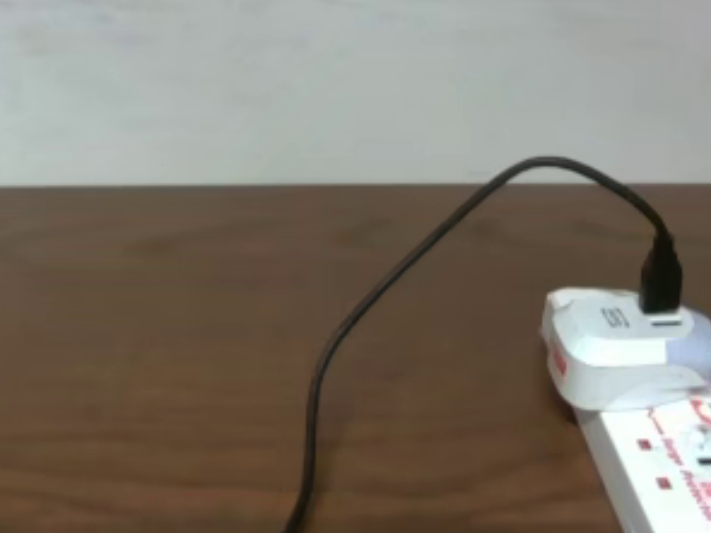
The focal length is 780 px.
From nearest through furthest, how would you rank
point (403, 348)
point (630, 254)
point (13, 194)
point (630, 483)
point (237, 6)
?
point (630, 483) < point (403, 348) < point (630, 254) < point (237, 6) < point (13, 194)

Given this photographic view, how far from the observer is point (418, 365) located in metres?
0.41

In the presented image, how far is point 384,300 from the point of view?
0.46 meters

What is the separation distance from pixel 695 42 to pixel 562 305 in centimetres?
30.1

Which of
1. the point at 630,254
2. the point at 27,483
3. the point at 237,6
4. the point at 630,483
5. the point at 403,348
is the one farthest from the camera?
the point at 237,6

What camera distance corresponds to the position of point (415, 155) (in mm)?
603

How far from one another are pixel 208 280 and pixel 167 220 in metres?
0.10

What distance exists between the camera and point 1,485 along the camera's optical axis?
33.1 centimetres

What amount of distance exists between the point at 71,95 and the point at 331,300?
0.27 m

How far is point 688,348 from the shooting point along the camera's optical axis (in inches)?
12.92

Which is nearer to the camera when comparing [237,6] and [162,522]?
[162,522]

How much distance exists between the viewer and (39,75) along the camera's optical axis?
57.4 centimetres

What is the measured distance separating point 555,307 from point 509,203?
22.7 centimetres

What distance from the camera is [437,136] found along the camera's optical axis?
1.954 ft

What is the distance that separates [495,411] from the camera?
0.38m

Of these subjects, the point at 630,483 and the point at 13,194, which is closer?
the point at 630,483

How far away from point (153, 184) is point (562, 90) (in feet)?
1.04

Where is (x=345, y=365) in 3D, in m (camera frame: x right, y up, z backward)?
(-0.005, -0.052, -0.408)

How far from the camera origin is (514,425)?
36.6cm

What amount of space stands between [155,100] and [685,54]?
0.39 m

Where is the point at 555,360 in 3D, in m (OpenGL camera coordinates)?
(0.089, -0.042, -0.350)

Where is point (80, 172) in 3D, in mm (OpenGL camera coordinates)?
(-214, 73, -609)

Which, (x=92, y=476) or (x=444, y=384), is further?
(x=444, y=384)
